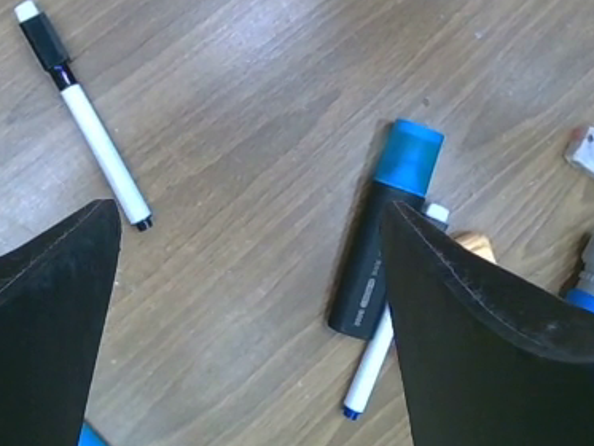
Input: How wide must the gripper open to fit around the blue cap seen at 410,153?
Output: 25 mm
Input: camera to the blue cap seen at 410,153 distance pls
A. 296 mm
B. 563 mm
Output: A.
